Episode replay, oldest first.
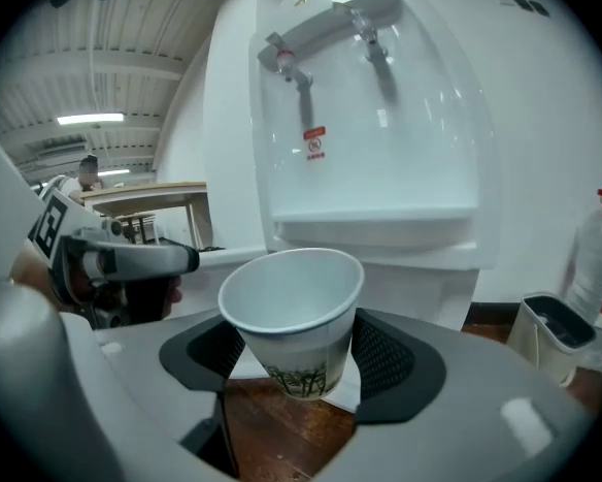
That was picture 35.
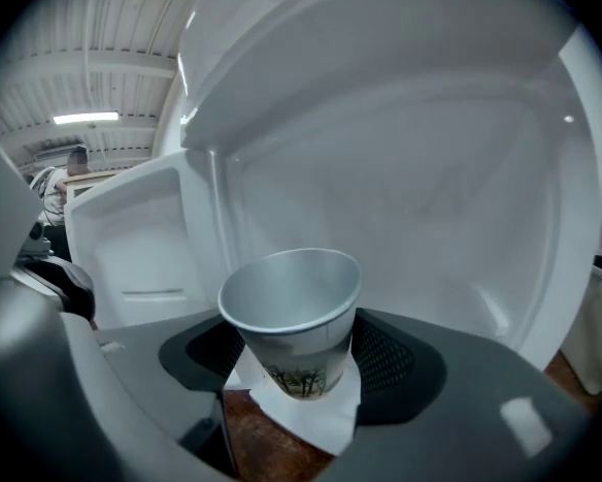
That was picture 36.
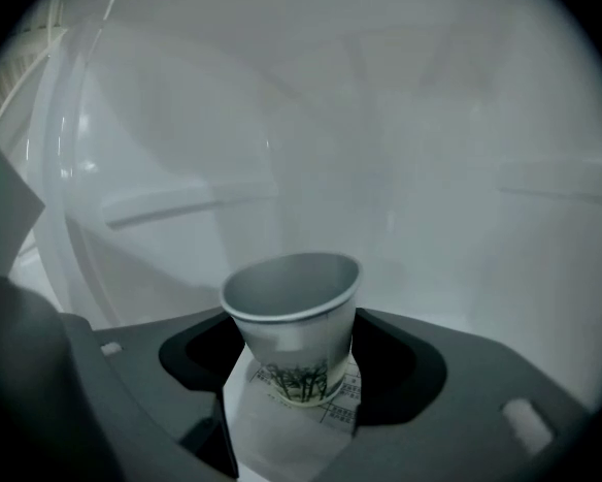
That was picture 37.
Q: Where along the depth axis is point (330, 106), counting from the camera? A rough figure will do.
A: about 0.11 metres
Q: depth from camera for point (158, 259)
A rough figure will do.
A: about 0.08 metres
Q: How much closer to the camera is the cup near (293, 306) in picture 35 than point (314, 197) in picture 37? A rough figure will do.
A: 0.04 metres
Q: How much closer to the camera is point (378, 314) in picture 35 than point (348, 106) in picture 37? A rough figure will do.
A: 0.03 metres
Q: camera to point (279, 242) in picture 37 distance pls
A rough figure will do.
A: about 0.17 metres
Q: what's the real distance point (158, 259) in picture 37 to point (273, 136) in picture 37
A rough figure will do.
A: about 0.15 metres
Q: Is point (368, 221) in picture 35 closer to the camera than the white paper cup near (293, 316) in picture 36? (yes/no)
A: no
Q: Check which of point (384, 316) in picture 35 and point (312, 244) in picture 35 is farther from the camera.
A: point (312, 244) in picture 35
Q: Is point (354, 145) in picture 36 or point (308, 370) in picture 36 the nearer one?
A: point (308, 370) in picture 36
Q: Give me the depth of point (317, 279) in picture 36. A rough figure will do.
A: about 0.10 metres
